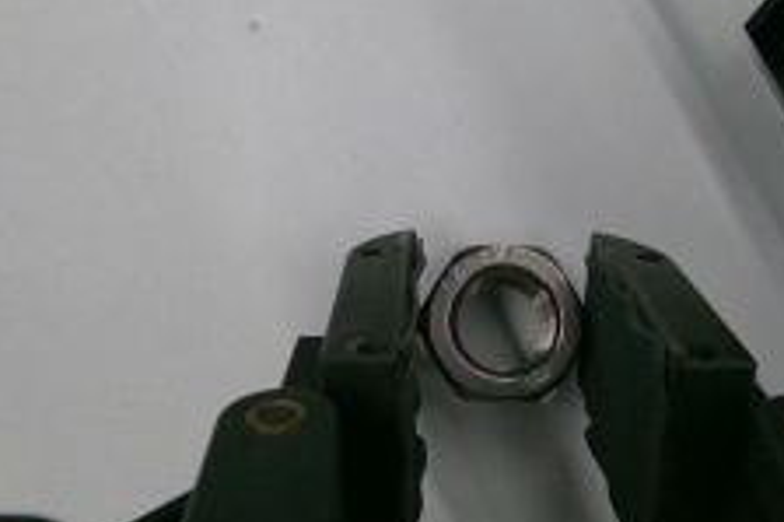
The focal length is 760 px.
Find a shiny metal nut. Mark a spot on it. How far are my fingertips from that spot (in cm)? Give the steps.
Where the fingertips would meet: pixel (486, 282), depth: about 11.2 cm
Shiny metal nut: pixel (516, 268), depth: about 9.1 cm
Ahead = object depth - fingertip depth = 9.1 - 11.2 = -2.1 cm
Right of the fingertips: about 0.2 cm
Down from the fingertips: about -0.3 cm
Straight-line distance = sqrt(ahead^2 + right^2 + down^2) = sqrt((-2.1)^2 + 0.2^2 + (-0.3)^2) = 2.1 cm
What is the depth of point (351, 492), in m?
0.071
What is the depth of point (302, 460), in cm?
6.1
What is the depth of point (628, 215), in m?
0.116
